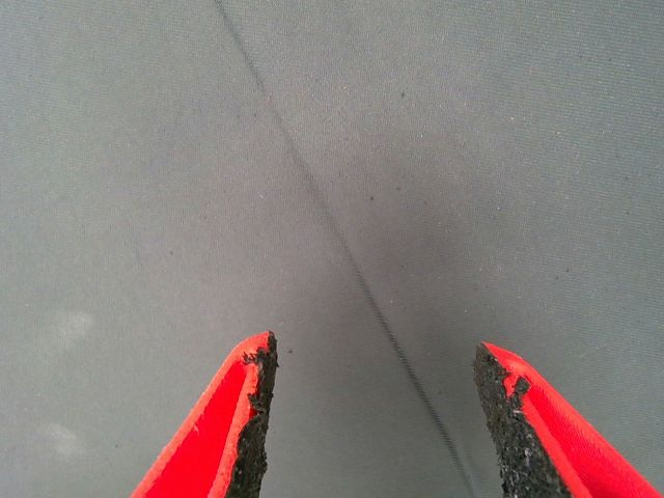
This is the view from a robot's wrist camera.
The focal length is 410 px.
1. Distance, the spot at column 610, row 274 to the bare mat at column 156, row 156?
20.1 cm
2. So how far is the spot at column 292, row 483 from the spot at column 436, row 139?
17.3 cm
3. What's the distance between the spot at column 16, row 154 and the spot at column 561, row 282?
24.6 cm
